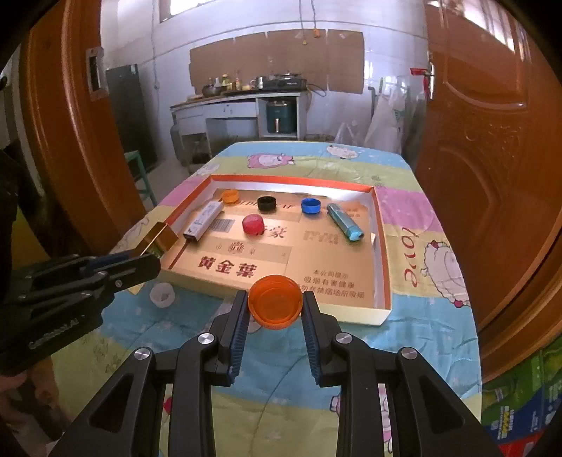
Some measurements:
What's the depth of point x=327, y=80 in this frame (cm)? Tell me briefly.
It's roughly 155.5 centimetres from the lens.
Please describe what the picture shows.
The picture shows a room in which several small objects rest on a framed board atop a table with a colorful covering, with black gripper-like equipment in the foreground and a counter in the background.
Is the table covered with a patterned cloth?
Yes, the table is covered with a patterned cloth.
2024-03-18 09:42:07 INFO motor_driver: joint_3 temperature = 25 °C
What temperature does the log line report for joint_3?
25 °C
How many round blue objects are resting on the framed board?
One
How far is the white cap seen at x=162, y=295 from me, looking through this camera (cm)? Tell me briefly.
Around 21.8 centimetres.
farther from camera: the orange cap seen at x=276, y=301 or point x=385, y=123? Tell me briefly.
I think point x=385, y=123.
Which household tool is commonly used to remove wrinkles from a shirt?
A clothes iron
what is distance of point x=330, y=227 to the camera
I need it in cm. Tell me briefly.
Maybe 29.2 centimetres.
